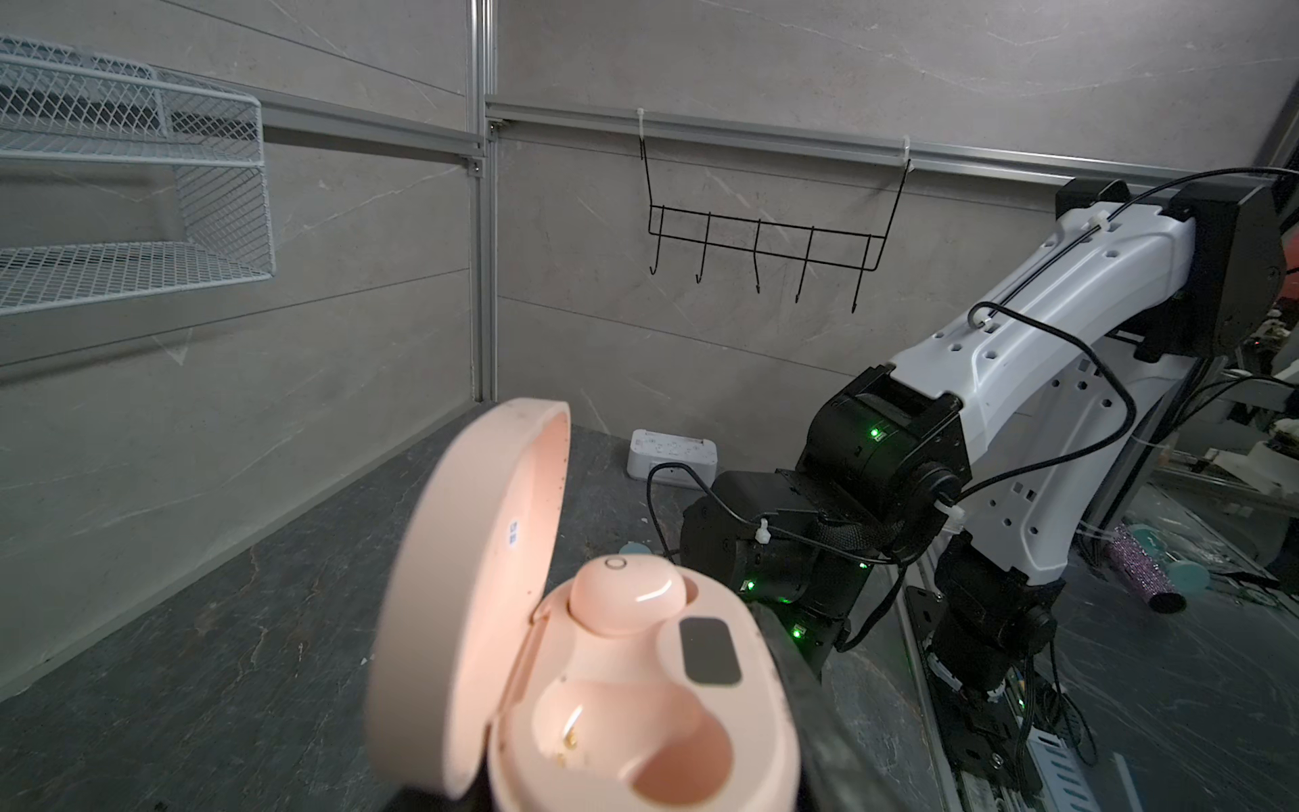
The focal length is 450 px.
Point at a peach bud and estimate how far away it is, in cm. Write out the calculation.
Location: (624, 598)
Opposite edges: (569, 596), (687, 596)
Apparent span = 687 - 569 = 118 px
Physical span ~ 2.1 cm
Depth = focal length * physical span / apparent span = 450 * 2.1 / 118 = 8.0 cm
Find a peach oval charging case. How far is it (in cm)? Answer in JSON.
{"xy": [612, 703], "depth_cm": 6.6}
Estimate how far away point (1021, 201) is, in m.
0.601
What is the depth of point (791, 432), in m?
0.788
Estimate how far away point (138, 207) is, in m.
0.386
